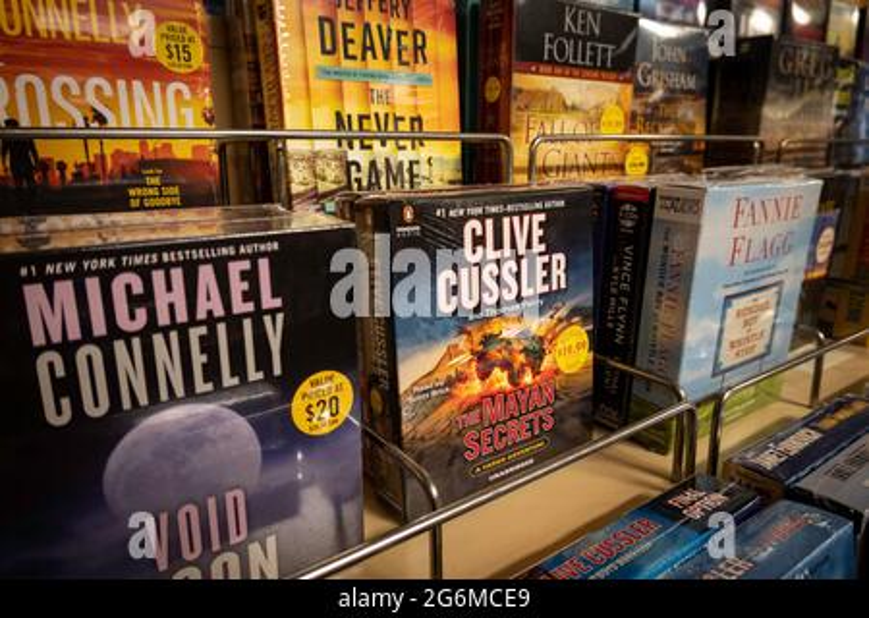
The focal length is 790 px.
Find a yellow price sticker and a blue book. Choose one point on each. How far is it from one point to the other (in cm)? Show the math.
Yellow price sticker: pixel (323, 402), depth ≈ 29.0 cm
Blue book: pixel (721, 282), depth ≈ 39.8 cm
Difference in the image plane ≈ 19.1 cm
Depth difference = 39.8 − 29.0 = 10.8 cm
Straight-line distance = √(difference in the image plane² + depth difference²) = √(19.1² + 10.8²) = 21.9 cm
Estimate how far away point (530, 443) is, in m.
0.368
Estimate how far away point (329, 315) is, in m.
0.285
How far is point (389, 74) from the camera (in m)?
0.429
